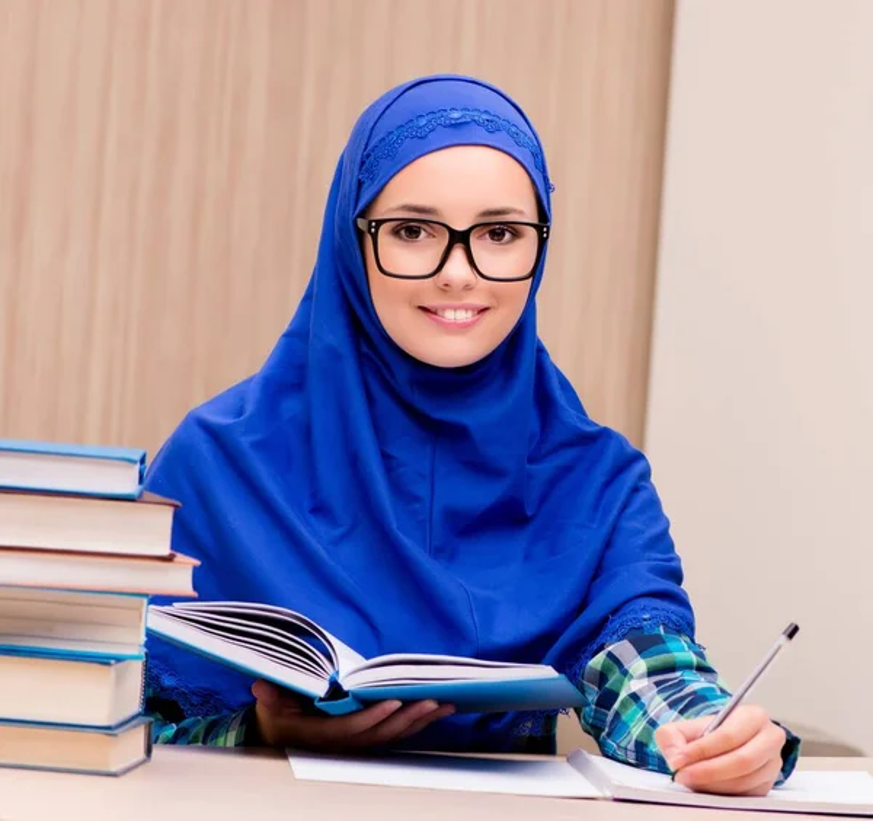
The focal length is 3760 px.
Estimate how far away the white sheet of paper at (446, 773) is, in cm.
241.2
